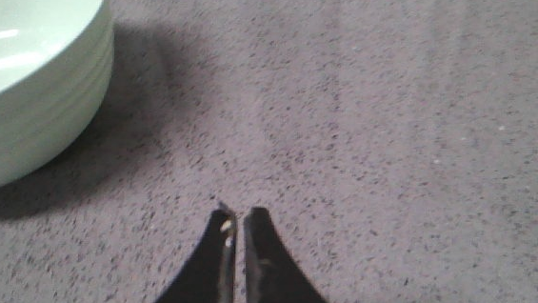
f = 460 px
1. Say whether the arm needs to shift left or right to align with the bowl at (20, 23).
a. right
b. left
b
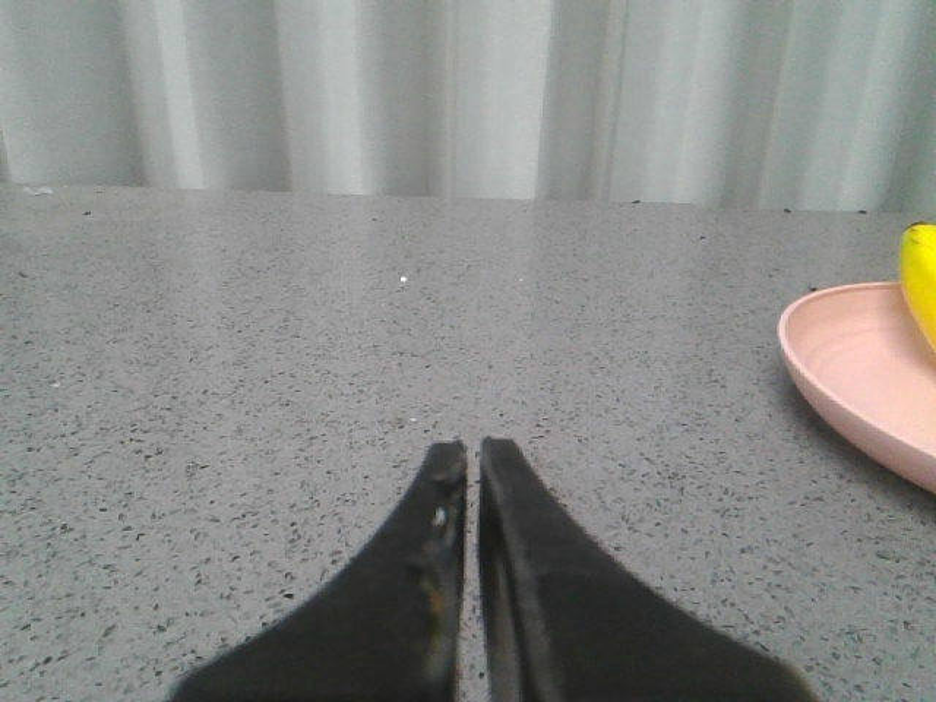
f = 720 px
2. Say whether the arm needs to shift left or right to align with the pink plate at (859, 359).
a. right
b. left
a
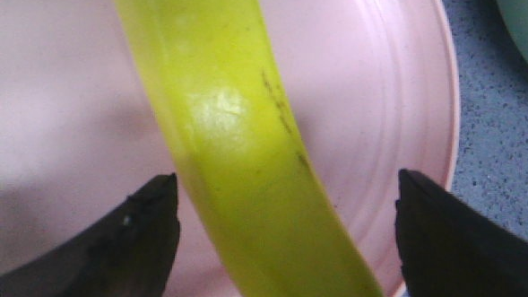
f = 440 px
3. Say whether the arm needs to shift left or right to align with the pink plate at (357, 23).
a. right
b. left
a
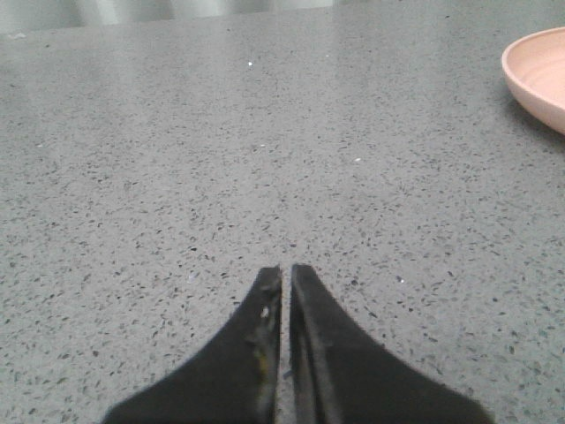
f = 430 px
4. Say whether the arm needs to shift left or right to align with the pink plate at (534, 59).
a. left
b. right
b
